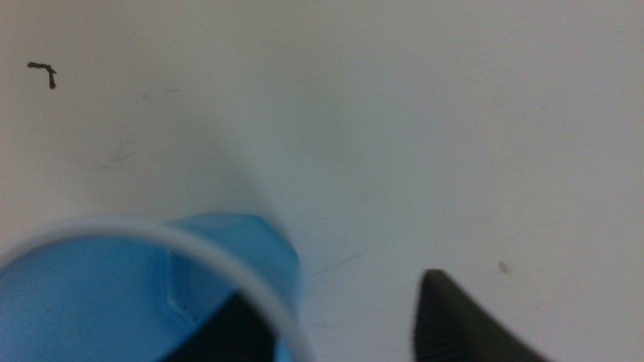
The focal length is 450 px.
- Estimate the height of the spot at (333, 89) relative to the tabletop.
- ~0 millimetres
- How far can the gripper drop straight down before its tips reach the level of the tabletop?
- ~41 millimetres
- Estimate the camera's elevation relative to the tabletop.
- ~157 millimetres
